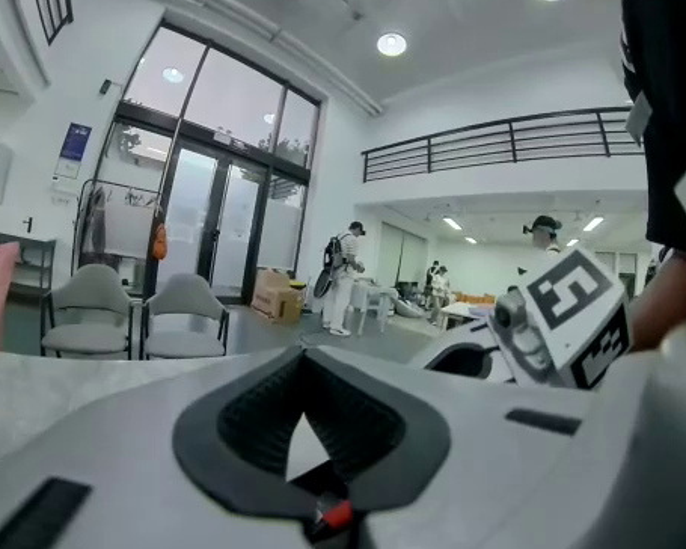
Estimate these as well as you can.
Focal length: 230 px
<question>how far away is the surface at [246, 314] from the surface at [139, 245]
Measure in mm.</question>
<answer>1836 millimetres</answer>
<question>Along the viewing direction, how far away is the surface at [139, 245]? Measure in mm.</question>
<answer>2232 millimetres</answer>
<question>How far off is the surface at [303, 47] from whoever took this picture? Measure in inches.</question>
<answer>108.7 inches</answer>
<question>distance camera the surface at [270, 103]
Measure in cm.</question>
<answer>328.9 centimetres</answer>
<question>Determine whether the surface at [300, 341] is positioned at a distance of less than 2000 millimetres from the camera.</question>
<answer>No</answer>
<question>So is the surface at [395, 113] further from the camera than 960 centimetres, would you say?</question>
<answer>No</answer>
